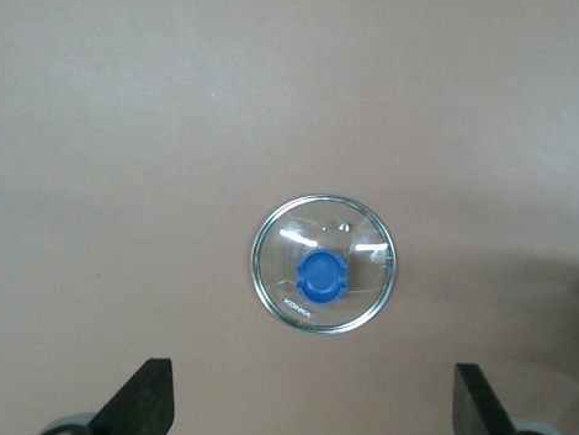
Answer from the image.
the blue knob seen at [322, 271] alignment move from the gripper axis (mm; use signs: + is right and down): [-14, 36]
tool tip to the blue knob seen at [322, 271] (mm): 354
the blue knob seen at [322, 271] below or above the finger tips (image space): above
